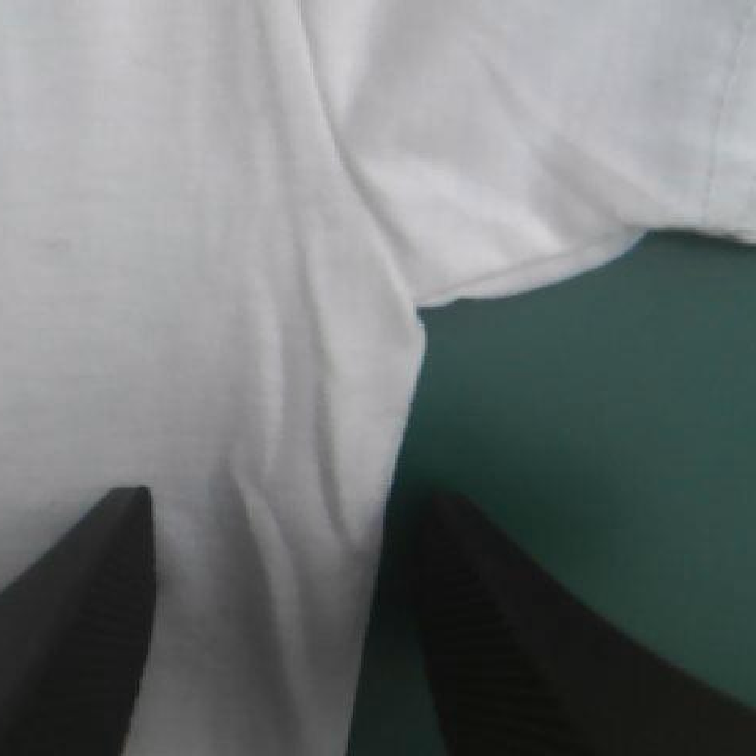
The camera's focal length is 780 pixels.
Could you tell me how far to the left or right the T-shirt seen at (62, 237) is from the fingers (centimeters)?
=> Left by 3.5 centimetres
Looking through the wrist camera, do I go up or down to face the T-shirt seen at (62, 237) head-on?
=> Up
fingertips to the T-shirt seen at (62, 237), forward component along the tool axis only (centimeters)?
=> 1.5 centimetres
